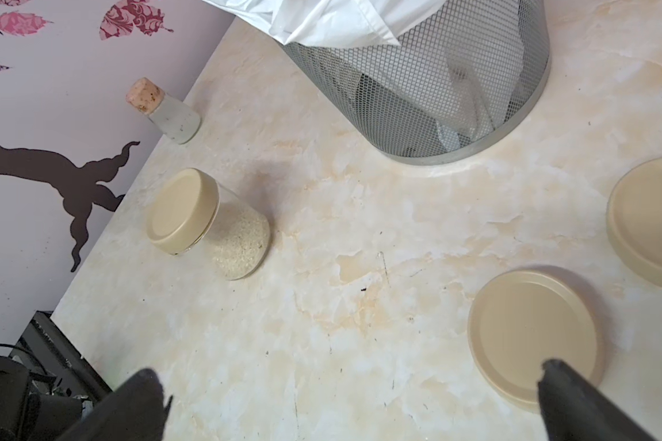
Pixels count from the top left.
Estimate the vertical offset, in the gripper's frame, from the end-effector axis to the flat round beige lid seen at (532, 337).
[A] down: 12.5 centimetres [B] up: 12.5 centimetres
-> A
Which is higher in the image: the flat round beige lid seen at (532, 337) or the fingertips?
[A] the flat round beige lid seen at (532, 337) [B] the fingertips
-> A
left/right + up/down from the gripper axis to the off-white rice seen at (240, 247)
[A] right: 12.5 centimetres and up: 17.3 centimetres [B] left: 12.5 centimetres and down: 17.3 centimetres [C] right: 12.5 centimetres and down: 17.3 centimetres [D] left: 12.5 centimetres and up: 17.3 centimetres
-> B
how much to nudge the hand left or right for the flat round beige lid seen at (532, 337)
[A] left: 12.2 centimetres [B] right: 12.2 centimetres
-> B
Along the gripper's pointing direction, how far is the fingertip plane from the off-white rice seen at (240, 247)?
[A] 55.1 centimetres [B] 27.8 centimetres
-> B
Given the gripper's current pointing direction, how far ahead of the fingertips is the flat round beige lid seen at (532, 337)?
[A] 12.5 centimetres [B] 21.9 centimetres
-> A
